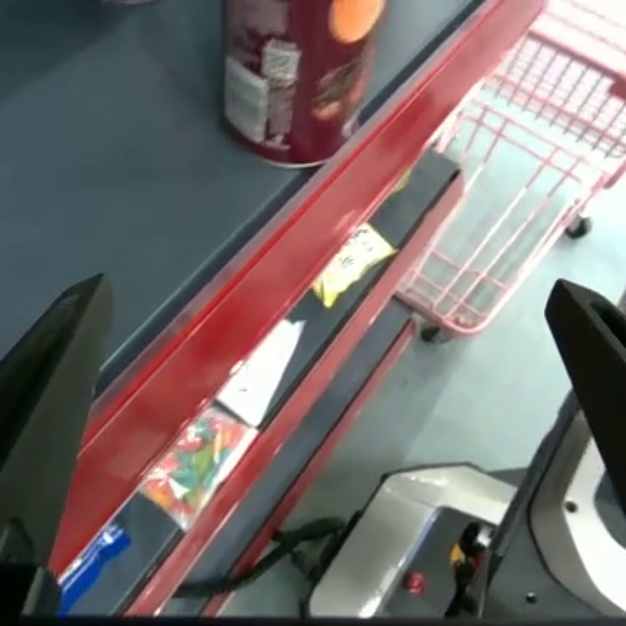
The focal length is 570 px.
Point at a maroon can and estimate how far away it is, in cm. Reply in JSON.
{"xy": [298, 40], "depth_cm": 21.7}
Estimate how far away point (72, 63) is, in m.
0.29
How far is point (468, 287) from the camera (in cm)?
136.6
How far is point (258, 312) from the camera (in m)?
0.25
